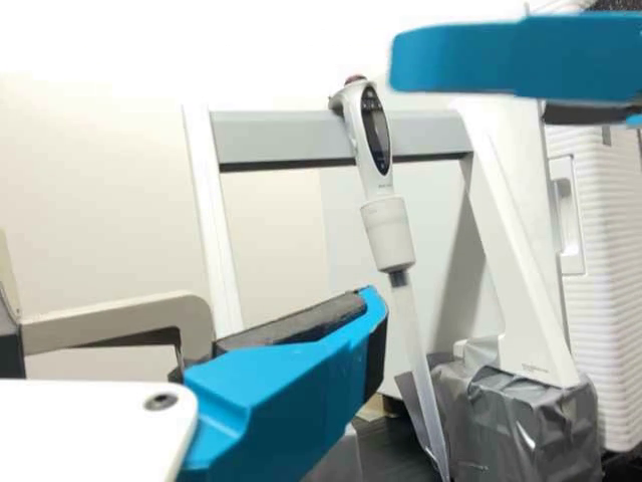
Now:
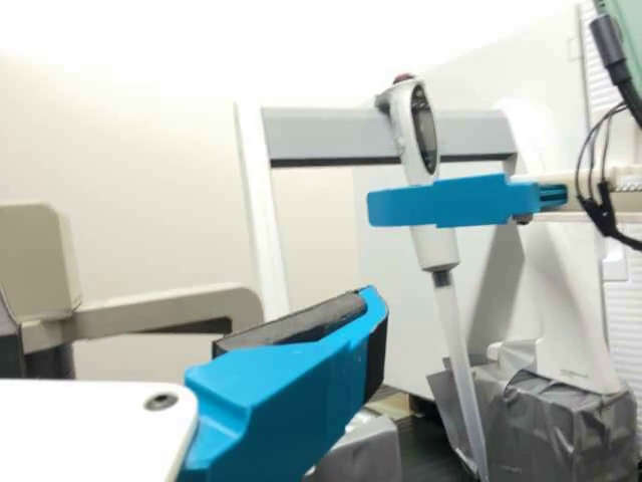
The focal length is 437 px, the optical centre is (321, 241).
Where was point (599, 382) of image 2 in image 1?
[559, 375]
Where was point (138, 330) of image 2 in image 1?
[78, 345]
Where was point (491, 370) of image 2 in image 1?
[456, 367]
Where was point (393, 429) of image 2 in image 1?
[353, 433]
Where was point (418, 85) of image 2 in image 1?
[369, 86]
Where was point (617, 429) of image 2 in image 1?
[578, 421]
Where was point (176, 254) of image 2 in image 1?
[145, 263]
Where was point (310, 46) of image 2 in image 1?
[277, 50]
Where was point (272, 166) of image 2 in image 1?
[221, 170]
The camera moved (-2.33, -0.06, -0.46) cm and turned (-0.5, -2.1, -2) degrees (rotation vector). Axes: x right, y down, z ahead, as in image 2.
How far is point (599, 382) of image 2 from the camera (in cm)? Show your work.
In image 1: (559, 375)
Lens distortion: small
With the camera's turn undone = (559, 375) rotated by (0.5, 2.1, 2) degrees = (575, 382)
Parallax in x = 575 - 599 = -24 px
Pixels from centre = 575 - 321 = 254 px
Depth = (focal length * move right - pixels from centre * move ahead) / parallax = (437 * (-2.33) - 254 * (-0.46)) / (-24) = (-1018.21 - (-116.84)) / (-24) = -901.37 / (-24) = 37.6 cm
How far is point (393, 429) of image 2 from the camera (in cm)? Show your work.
In image 1: (353, 433)
Lens distortion: small
With the camera's turn undone = (353, 433) rotated by (0.5, 2.1, 2) degrees = (362, 430)
Parallax in x = 362 - 393 = -31 px
Pixels from centre = 362 - 321 = 41 px
Depth = (focal length * move right - pixels from centre * move ahead) / parallax = (437 * (-2.33) - 41 * (-0.46)) / (-31) = (-1018.21 - (-18.86)) / (-31) = -999.35 / (-31) = 32.2 cm
